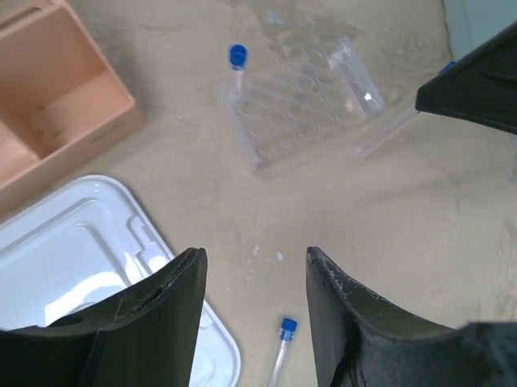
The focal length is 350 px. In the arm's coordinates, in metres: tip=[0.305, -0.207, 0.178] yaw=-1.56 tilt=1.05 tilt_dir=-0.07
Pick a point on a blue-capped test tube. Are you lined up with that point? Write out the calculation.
Blue-capped test tube: pixel (288, 328)
Spot straight below the gripper: (237, 263)
Gap right in the picture ≈ 0.044 m
Gap up in the picture ≈ -0.054 m
Picture right, in the arm's axes = (cos(yaw), sin(yaw)) = (cos(-1.56), sin(-1.56)) = (0.011, -1.000)
Picture up, in the arm's axes = (-sin(yaw), cos(yaw)) = (1.000, 0.011)
Move = gap right × picture right + gap up × picture up = 0.044 × (0.011, -1.000) + (-0.054) × (1.000, 0.011) = (-0.054, -0.045) m
Goal = tip + move = (0.305, -0.207) + (-0.054, -0.045) = (0.251, -0.252) m
Distance to move = √((-0.054)² + (-0.045)²) = 0.070 m
Lined up (within 0.02 m)? 0.070 ≥ 0.02, so no
